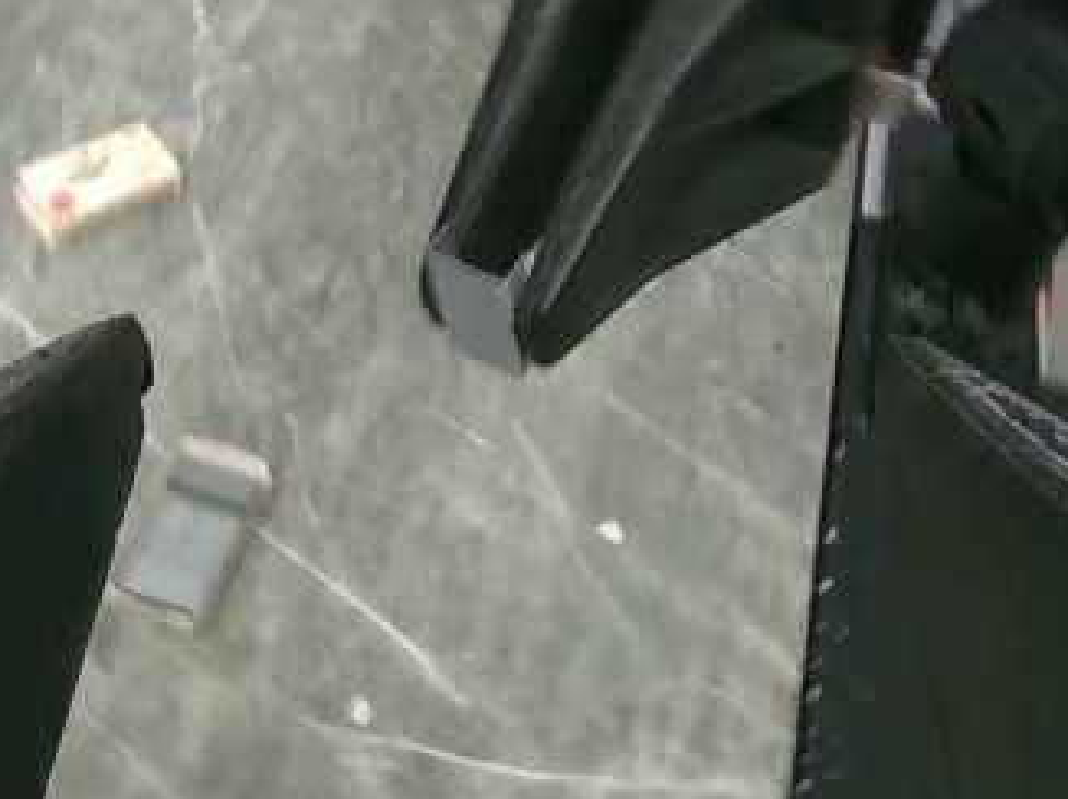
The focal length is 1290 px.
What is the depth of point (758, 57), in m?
0.197
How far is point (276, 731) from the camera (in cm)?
37.7
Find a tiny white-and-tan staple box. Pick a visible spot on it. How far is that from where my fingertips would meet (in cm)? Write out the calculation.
Where the fingertips would meet: pixel (504, 363), depth ≈ 14.9 cm
Tiny white-and-tan staple box: pixel (99, 181), depth ≈ 48.6 cm
Forward = object depth - fingertip depth = 48.6 - 14.9 = 33.7 cm
Right of the fingertips ≈ -16.7 cm
Down from the fingertips ≈ -2.9 cm
Total distance = sqrt(forward^2 + right^2 + down^2) = sqrt(33.7^2 + (-16.7)^2 + (-2.9)^2) = 37.7 cm
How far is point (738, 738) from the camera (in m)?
0.405
